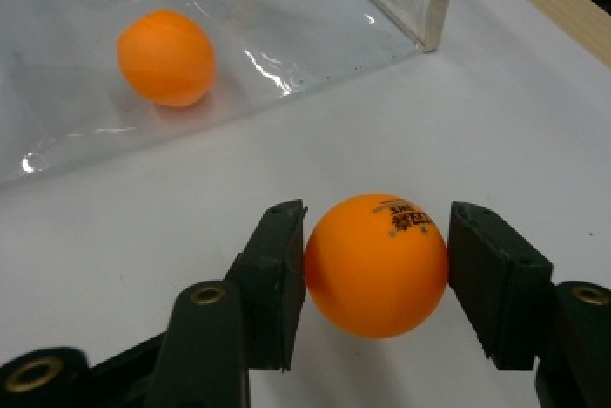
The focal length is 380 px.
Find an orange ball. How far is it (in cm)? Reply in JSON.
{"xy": [375, 248], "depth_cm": 7.7}
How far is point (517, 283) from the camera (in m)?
0.068
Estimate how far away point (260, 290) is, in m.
0.069
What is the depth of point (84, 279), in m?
0.138
